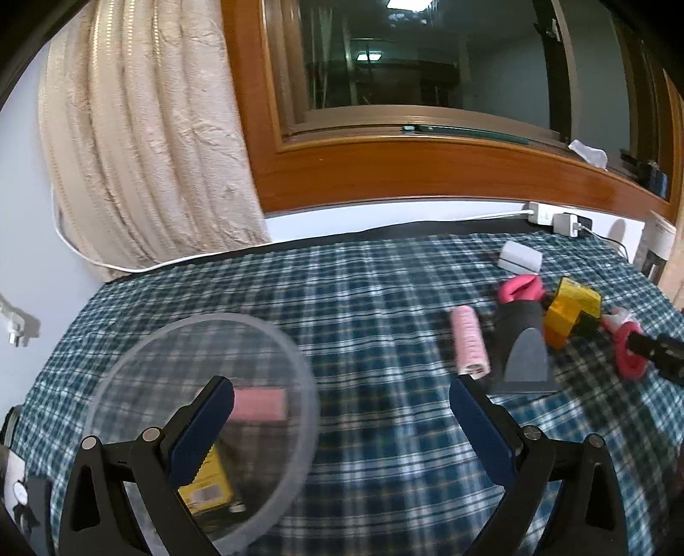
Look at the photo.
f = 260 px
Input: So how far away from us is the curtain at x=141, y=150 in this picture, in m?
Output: 0.264 m
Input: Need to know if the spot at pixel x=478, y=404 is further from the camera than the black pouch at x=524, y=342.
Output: No
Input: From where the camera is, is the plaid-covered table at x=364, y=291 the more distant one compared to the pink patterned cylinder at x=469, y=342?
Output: Yes
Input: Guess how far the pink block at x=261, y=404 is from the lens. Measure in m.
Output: 0.169 m
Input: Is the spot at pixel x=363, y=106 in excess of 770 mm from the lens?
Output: No
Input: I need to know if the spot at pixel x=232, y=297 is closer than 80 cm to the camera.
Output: Yes
